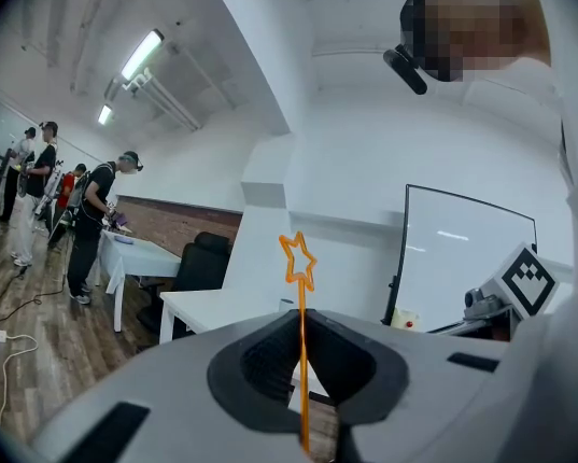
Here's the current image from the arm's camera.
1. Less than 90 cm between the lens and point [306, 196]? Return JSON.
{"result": false}
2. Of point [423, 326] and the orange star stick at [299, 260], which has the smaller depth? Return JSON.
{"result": "point [423, 326]"}
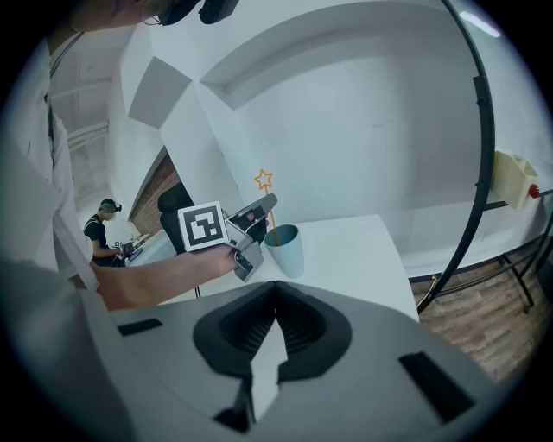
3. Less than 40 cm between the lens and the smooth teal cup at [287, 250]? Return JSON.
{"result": true}
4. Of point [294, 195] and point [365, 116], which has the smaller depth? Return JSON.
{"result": "point [365, 116]"}
